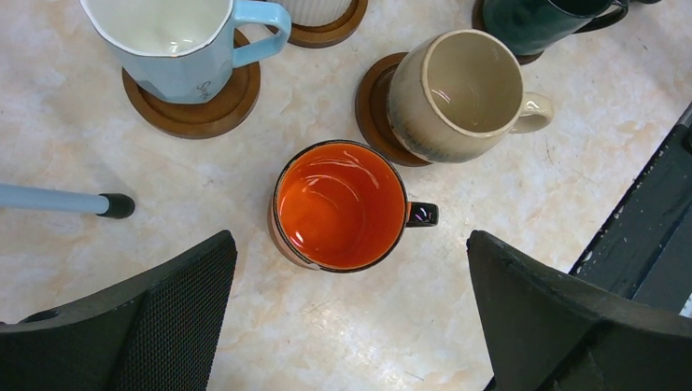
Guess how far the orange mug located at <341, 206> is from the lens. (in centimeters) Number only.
34.1
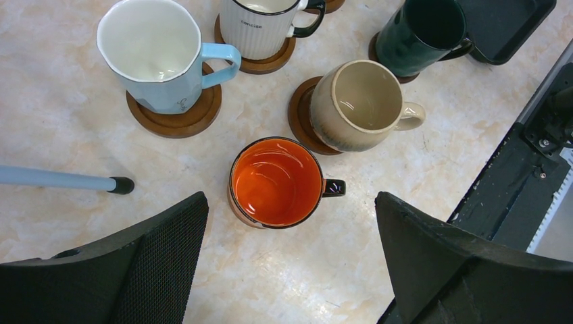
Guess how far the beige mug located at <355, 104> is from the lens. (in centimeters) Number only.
37.6
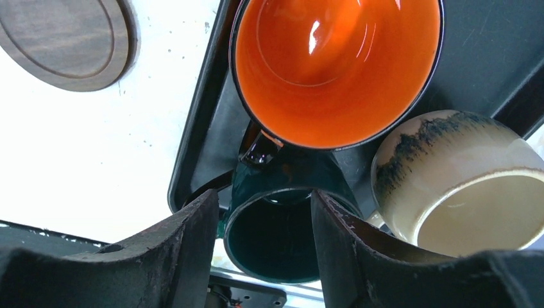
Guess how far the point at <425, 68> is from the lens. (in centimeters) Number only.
12.5
